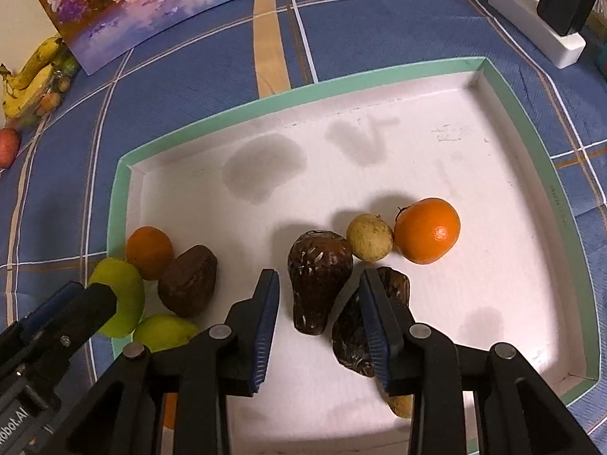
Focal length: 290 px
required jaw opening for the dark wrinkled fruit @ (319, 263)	3cm
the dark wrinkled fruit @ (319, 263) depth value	13cm
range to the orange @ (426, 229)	13cm
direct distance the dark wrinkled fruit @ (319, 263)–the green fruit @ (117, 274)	12cm
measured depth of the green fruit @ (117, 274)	13cm
